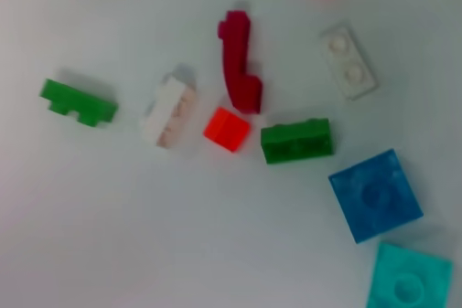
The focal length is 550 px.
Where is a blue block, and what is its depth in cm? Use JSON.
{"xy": [375, 196], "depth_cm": 24.6}
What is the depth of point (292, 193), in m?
0.258
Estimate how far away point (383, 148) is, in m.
0.258
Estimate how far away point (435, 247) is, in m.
0.246
